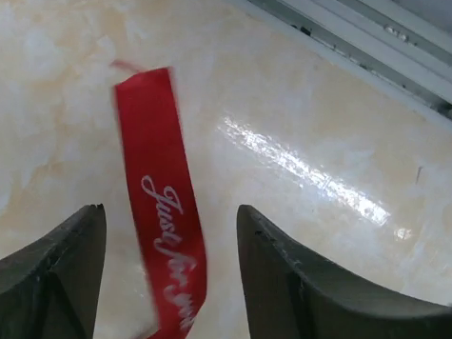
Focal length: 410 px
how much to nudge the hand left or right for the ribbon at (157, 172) 0.007 metres left
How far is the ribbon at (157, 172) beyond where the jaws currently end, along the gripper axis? 0.051 metres
